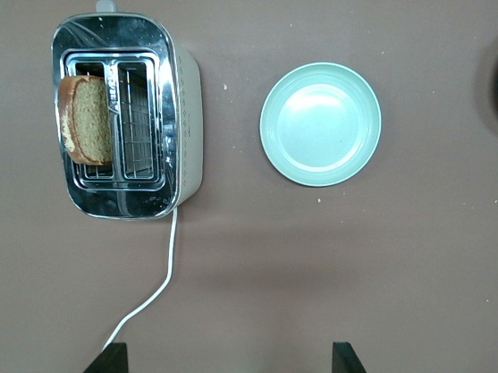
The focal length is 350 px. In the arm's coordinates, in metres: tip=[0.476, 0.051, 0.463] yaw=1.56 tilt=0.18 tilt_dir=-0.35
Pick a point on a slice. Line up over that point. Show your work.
Slice: pixel (82, 94)
Where the gripper would land: (262, 186)
Offset right in the image ≈ -0.201 m
Offset up in the image ≈ 0.144 m
Image right, in the arm's axes = (cos(yaw), sin(yaw)) = (cos(1.56), sin(1.56)) = (0.011, 1.000)
Image up, in the arm's axes = (-sin(yaw), cos(yaw)) = (-1.000, 0.011)
Move = offset right · image right + offset up · image up = -0.201 · (0.011, 1.000) + 0.144 · (-1.000, 0.011) = (-0.146, -0.199) m
New position = tip + move = (0.476, 0.051) + (-0.146, -0.199) = (0.330, -0.148) m
Distance to move = √((-0.146)² + (-0.199)²) = 0.247 m
Lined up already (within 0.02 m)? 0.247 ≥ 0.02, so no
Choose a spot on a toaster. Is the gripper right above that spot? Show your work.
Toaster: pixel (149, 73)
Where the gripper would land: (262, 186)
Offset right in the image ≈ -0.127 m
Offset up in the image ≈ 0.168 m
Image right, in the arm's axes = (cos(yaw), sin(yaw)) = (cos(1.56), sin(1.56)) = (0.011, 1.000)
Image up, in the arm's axes = (-sin(yaw), cos(yaw)) = (-1.000, 0.011)
Move = offset right · image right + offset up · image up = -0.127 · (0.011, 1.000) + 0.168 · (-1.000, 0.011) = (-0.169, -0.125) m
New position = tip + move = (0.476, 0.051) + (-0.169, -0.125) = (0.307, -0.074) m
Distance to move = √((-0.169)² + (-0.125)²) = 0.210 m
Lined up (within 0.02 m)? 0.210 ≥ 0.02, so no
